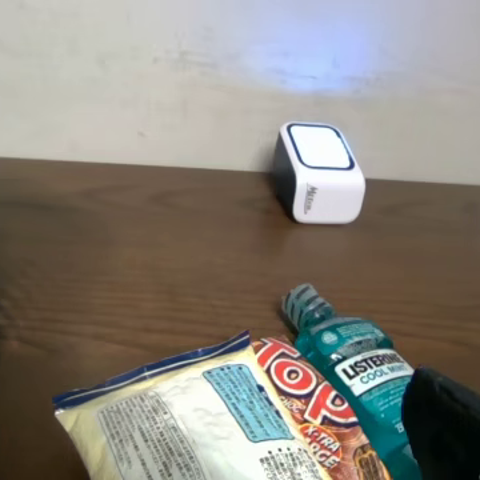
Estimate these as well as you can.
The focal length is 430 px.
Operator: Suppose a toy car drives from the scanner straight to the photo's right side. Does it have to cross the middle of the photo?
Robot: no
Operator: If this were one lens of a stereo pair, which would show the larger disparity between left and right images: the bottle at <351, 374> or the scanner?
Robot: the bottle
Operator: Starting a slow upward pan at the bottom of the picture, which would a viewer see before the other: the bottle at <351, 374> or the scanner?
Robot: the bottle
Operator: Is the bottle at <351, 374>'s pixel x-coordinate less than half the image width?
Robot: no
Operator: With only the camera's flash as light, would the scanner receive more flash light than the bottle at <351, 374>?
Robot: no
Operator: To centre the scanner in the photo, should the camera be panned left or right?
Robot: right
